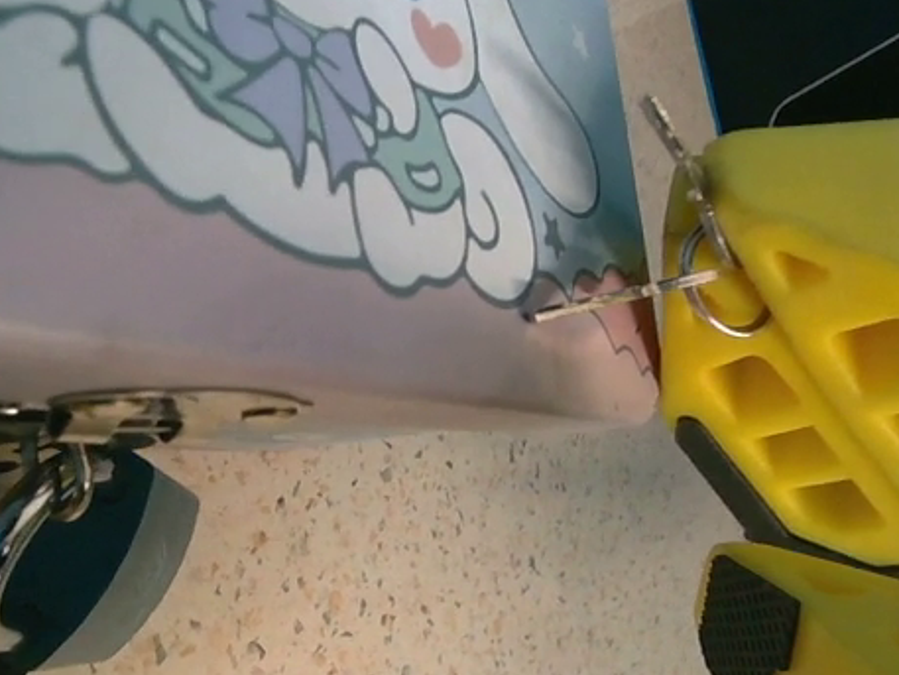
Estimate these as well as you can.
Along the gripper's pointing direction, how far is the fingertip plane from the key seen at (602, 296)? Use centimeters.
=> 1.9 centimeters
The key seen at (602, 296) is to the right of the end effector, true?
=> Yes
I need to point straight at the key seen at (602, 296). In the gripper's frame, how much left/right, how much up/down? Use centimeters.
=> Right 3.0 centimeters, up 3.0 centimeters
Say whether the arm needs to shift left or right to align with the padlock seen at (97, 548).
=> Left
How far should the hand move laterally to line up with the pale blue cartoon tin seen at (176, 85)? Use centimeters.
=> Left 1.2 centimeters
